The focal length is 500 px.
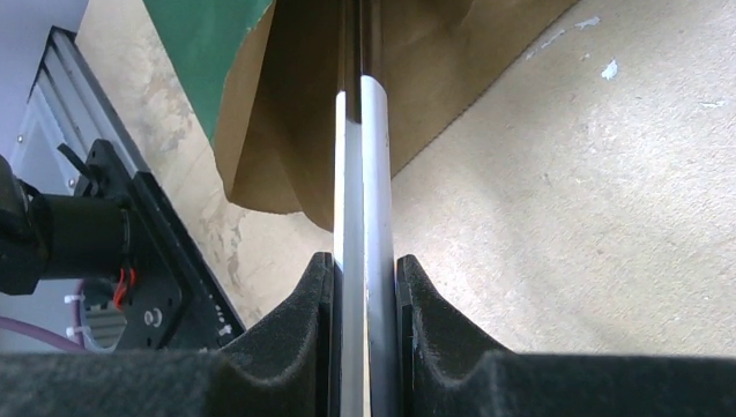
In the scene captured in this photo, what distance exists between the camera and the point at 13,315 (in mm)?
543

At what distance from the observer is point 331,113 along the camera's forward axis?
0.273m

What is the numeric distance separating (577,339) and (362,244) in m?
0.108

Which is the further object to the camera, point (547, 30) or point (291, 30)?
point (291, 30)

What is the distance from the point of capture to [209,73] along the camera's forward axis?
0.686 ft

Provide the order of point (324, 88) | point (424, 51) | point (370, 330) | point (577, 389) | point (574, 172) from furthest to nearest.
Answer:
point (324, 88) → point (424, 51) → point (574, 172) → point (370, 330) → point (577, 389)

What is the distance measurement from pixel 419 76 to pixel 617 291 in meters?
0.128

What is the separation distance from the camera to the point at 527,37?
0.207m

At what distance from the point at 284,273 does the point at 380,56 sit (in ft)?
0.559

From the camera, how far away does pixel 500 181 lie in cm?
21.1

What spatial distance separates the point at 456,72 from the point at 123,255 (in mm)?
286

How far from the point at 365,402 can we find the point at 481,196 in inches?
4.93

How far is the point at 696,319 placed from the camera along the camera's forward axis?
16.3cm

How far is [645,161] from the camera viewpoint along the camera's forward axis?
0.578ft

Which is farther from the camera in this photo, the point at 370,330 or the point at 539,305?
the point at 539,305

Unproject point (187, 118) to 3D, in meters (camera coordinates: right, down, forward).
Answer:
(-0.133, -0.066, 0.369)

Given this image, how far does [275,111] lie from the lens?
272 mm

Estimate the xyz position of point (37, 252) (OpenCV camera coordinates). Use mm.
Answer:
(-211, 28, 317)

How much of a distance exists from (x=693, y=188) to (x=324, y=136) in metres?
0.175

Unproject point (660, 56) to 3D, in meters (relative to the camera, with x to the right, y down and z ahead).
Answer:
(0.104, -0.054, 0.175)

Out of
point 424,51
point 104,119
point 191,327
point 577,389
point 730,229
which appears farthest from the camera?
point 104,119

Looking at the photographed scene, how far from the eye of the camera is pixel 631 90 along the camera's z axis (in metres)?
0.180
